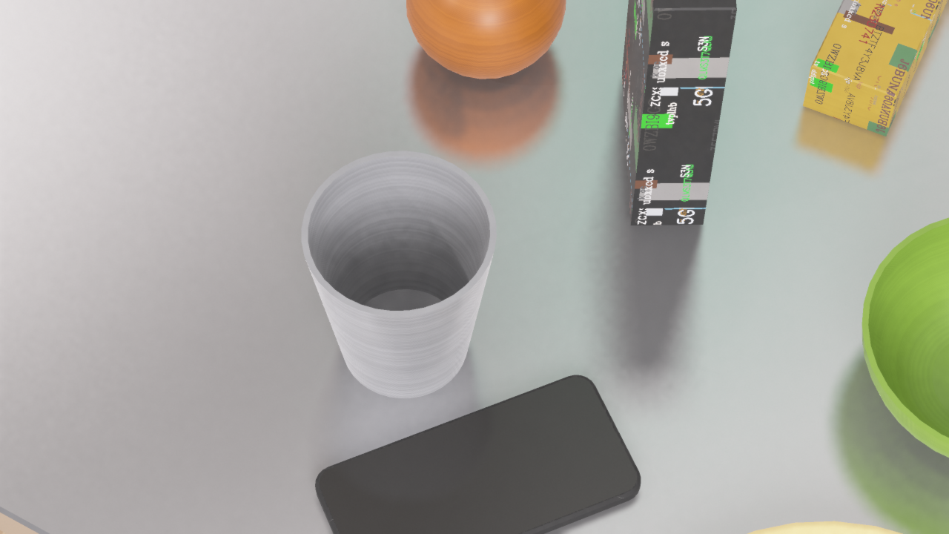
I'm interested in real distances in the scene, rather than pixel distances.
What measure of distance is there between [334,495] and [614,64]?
0.966ft

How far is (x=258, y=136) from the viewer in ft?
3.985

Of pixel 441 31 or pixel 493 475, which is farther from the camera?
pixel 441 31

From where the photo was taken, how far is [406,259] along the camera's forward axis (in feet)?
3.752

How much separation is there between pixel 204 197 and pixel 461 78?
6.00 inches

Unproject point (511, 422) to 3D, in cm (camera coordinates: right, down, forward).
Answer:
(1.8, 7.5, 111.8)

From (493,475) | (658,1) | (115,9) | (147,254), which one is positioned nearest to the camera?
(658,1)

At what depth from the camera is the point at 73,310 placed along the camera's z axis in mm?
1160

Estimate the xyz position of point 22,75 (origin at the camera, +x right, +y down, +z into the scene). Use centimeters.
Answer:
(-24.1, -10.2, 123.5)

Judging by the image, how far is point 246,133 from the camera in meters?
1.216

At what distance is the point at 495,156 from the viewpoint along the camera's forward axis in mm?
1208

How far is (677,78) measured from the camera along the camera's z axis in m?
1.076

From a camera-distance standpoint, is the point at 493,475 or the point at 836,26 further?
the point at 836,26

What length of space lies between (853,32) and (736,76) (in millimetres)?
68

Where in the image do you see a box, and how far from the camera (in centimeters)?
[673, 104], 109.4 centimeters

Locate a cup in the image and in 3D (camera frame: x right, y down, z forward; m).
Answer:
(400, 262), at (-0.036, -0.002, 1.145)

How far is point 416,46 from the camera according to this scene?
4.084 ft

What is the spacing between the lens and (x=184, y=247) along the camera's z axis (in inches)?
46.43

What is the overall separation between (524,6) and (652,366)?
0.639 ft
